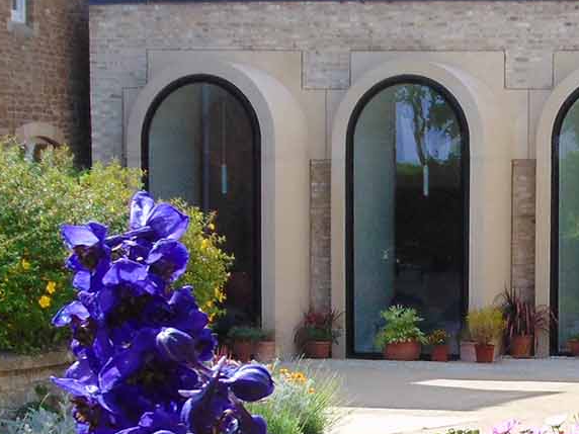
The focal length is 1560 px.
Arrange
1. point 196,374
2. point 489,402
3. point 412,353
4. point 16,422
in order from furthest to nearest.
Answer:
point 412,353 > point 489,402 > point 16,422 > point 196,374

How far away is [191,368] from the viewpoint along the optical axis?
7.26 feet

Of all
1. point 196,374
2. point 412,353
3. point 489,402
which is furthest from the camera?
point 412,353

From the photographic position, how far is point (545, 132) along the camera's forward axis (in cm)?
1759

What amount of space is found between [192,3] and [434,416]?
24.7ft

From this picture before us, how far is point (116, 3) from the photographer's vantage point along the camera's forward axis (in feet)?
61.9

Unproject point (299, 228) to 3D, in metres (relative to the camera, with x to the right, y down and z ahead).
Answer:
(0.11, 0.13, 18.23)

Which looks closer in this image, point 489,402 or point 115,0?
point 489,402

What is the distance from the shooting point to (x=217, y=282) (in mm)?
13131

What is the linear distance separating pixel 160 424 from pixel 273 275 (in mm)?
15600

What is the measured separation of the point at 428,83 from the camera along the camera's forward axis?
58.7 feet

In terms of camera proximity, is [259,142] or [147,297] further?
[259,142]

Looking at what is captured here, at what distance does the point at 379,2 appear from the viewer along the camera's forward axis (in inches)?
714

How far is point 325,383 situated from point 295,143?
5.20 m

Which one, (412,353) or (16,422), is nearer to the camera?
(16,422)

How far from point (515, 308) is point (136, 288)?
15.7 metres

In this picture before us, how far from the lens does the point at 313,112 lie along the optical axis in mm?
18364

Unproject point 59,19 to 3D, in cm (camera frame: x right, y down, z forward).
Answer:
(-290, -249, 1991)

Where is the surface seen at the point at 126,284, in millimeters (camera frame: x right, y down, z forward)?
(-240, 100, 2316)

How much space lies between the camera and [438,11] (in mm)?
17990

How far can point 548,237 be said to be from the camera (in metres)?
17.6

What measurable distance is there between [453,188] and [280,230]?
2.08 m

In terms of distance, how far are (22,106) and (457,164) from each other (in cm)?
539
